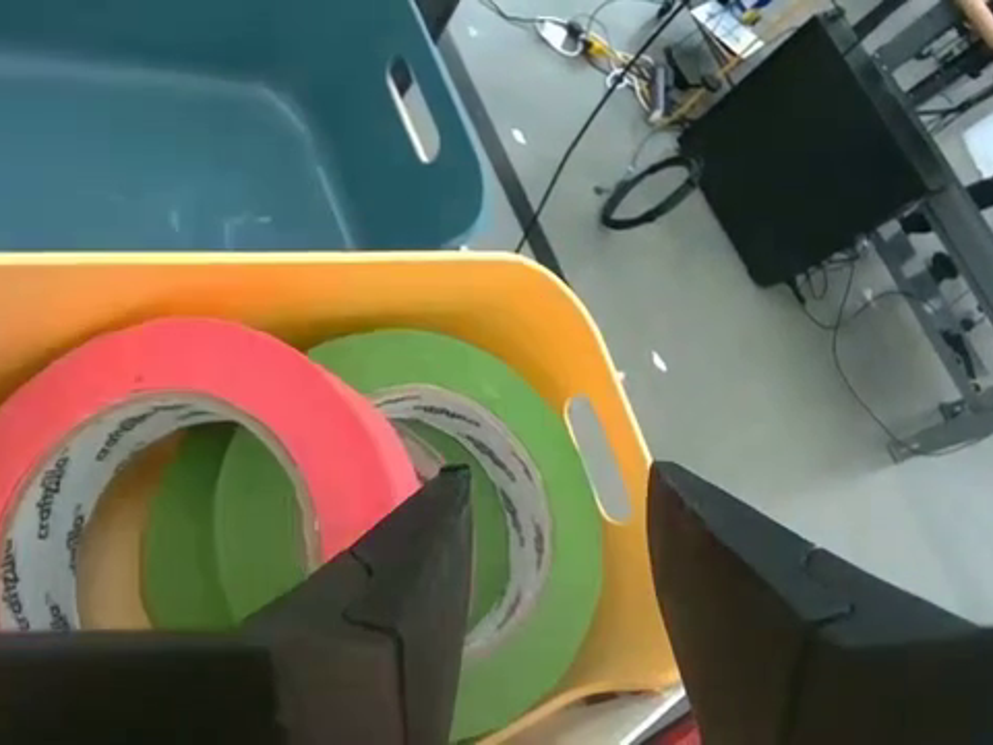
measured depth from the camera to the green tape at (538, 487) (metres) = 0.223
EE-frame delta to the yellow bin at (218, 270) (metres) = 0.082 to the left / 0.022 up / 0.071 forward
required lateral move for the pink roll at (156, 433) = left
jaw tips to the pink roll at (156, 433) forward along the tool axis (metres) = 0.065
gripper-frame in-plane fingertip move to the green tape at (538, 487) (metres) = 0.001 to the right / 0.057 down
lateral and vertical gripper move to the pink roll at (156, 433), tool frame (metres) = 0.102 to the left / 0.020 down
